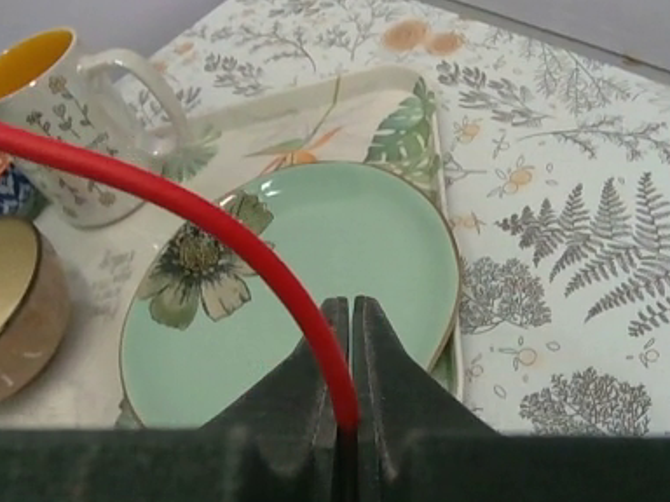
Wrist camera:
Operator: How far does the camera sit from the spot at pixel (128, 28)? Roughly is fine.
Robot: Estimated at 0.69 m.
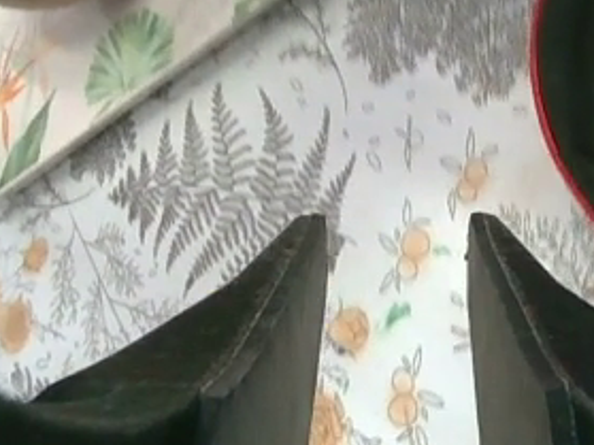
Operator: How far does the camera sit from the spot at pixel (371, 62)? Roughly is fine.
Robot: Estimated at 0.35 m.
